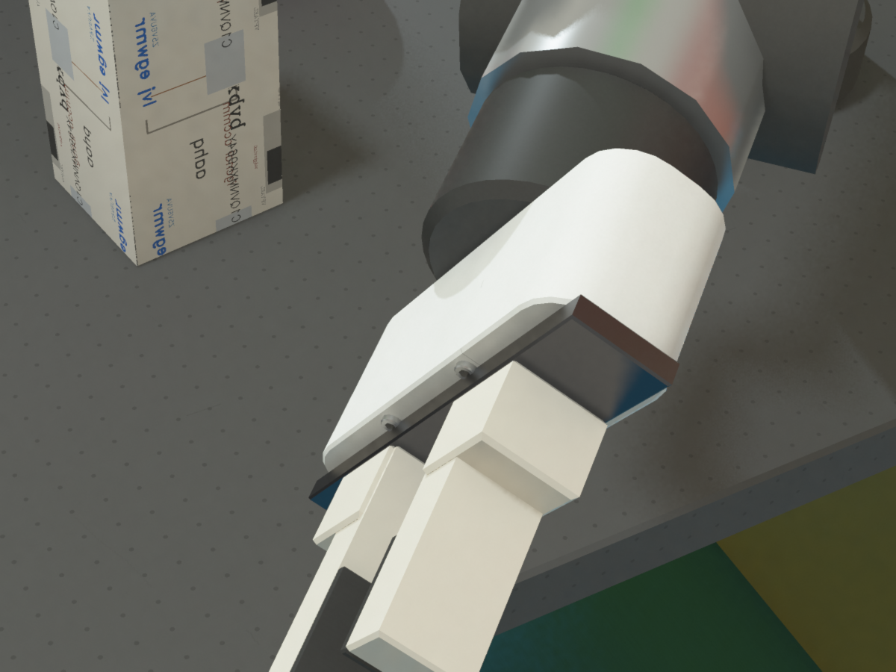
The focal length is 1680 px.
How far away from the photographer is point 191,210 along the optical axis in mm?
677

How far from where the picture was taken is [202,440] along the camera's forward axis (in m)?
0.611

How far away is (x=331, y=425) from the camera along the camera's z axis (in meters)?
0.620

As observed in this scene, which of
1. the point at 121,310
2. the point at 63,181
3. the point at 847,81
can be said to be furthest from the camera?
the point at 847,81

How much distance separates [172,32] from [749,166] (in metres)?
0.269

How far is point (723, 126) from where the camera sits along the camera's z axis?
1.270 feet

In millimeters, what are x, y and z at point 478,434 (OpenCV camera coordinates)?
(6, 18, 314)

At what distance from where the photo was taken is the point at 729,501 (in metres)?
0.610

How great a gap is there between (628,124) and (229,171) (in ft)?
1.088

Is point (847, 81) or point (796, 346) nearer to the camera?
point (796, 346)

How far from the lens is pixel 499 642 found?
1523 millimetres

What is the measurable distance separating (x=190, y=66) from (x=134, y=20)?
0.036 meters

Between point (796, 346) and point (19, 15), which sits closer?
point (796, 346)

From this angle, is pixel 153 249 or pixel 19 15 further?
pixel 19 15

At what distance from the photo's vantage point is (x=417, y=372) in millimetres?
358

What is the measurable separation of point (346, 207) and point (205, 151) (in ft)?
0.240

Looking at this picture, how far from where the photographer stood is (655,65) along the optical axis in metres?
0.379

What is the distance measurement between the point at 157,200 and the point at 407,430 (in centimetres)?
32.8

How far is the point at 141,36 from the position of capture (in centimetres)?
60.9

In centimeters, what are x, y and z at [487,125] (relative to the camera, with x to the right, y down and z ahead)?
(0.9, -4.8, 38.3)

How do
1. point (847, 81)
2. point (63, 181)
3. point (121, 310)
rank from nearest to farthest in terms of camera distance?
point (121, 310) → point (63, 181) → point (847, 81)

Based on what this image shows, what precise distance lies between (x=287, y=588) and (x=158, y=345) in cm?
12.8

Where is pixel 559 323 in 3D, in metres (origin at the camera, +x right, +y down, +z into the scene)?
(0.021, -0.002, 0.310)
